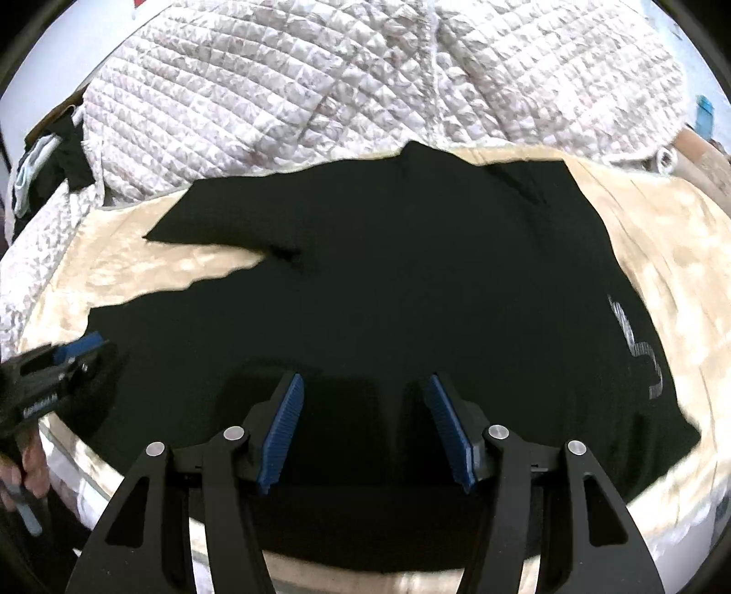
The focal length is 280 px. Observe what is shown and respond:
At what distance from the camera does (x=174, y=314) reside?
214mm

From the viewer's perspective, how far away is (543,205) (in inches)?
8.63

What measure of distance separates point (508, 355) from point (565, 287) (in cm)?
7.3

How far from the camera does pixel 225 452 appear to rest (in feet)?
0.209

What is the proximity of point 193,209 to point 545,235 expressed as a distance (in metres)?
0.428

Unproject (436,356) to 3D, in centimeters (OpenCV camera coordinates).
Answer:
(4.1, 2.8, 15.2)

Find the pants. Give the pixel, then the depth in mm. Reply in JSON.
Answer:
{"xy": [411, 274], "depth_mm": 194}

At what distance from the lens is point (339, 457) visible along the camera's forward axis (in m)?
0.120

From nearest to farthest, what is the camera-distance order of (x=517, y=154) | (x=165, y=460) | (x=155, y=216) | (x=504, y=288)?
1. (x=165, y=460)
2. (x=504, y=288)
3. (x=517, y=154)
4. (x=155, y=216)

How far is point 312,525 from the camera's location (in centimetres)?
10.1

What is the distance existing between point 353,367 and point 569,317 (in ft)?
0.458

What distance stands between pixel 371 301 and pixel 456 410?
11.0 cm

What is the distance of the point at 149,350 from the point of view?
7.54 inches

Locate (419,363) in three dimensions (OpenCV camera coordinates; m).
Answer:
(0.031, 0.032, 0.151)

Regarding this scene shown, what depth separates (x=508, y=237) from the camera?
0.654 ft

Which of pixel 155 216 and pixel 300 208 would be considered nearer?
pixel 300 208

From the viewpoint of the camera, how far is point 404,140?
408 mm

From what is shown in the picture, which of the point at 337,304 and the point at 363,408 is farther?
the point at 337,304
